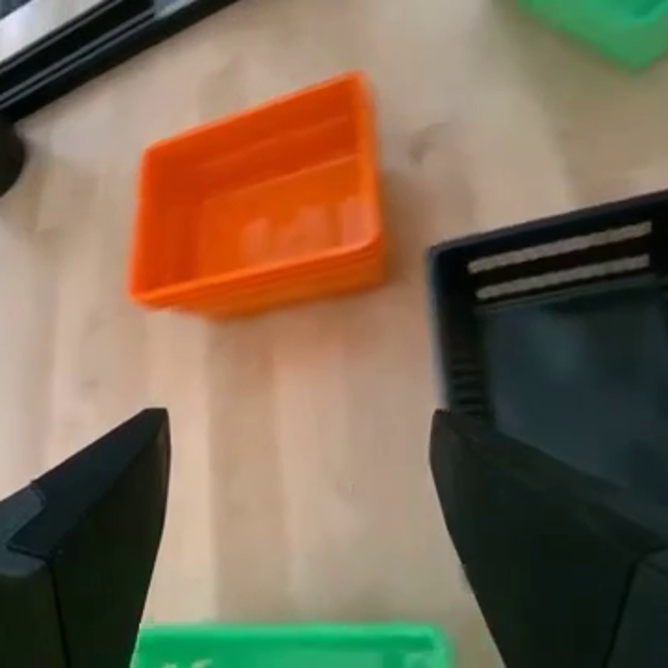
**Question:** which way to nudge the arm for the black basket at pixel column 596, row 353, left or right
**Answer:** Hmm, right.

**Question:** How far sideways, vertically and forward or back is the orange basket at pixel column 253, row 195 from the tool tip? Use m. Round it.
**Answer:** About 0.01 m left, 0.01 m up and 0.34 m forward.

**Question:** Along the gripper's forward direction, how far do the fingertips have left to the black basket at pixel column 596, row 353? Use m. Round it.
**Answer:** Something like 0.18 m.

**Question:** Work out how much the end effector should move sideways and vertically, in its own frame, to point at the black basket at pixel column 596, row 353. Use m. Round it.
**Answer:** In the gripper's own frame, pointing the fingers straight at the black basket at pixel column 596, row 353 calls for a shift of 0.16 m right and 0.05 m down.

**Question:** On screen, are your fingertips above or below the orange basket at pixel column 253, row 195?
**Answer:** In the picture, the fingertips are below the orange basket at pixel column 253, row 195.

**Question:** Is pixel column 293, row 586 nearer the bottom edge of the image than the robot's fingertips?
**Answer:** Yes.

